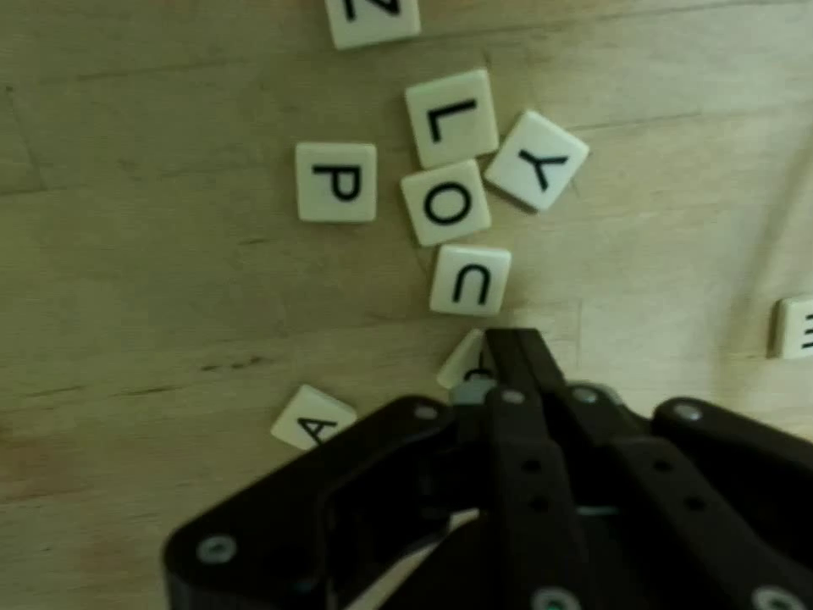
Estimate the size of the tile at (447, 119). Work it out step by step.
Physical span ≈ 1.9 cm
Edge pixels: (412, 129), (493, 108)
Span in pixels = sqrt((493 - 412)^2 + (129 - 108)^2) = 84 px
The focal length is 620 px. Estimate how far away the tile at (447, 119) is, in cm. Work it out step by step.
Distance = focal length * physical span / span in pixels = 620 * 1.9 / 84 = 14.0 cm
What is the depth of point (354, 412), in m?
0.182
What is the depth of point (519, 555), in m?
0.075
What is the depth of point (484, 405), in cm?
12.4
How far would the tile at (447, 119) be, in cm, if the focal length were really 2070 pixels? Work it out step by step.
Distance = focal length * physical span / span in pixels = 2070 * 1.9 / 84 = 46.8 cm
